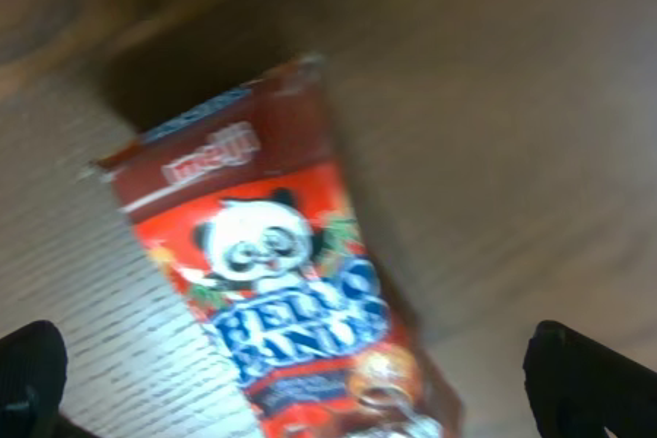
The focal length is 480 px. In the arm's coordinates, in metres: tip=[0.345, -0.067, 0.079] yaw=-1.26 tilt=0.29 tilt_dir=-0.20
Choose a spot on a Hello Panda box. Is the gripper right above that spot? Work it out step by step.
Hello Panda box: at (228, 181)
Going straight down, the gripper lands at: (273, 284)
Offset right in the picture ≈ -0.012 m
Offset up in the picture ≈ 0.030 m
Picture right, in the arm's axes = (cos(yaw), sin(yaw)) = (cos(-1.26), sin(-1.26)) = (0.306, -0.952)
Picture up, in the arm's axes = (-sin(yaw), cos(yaw)) = (0.952, 0.306)
Move = offset right × picture right + offset up × picture up = -0.012 × (0.306, -0.952) + 0.030 × (0.952, 0.306) = (0.025, 0.021) m
Goal = tip + move = (0.345, -0.067) + (0.025, 0.021) = (0.370, -0.046) m
Length of the move = √(0.025² + 0.021²) = 0.033 m
Lined up (within 0.02 m)? 0.033 ≥ 0.02, so no
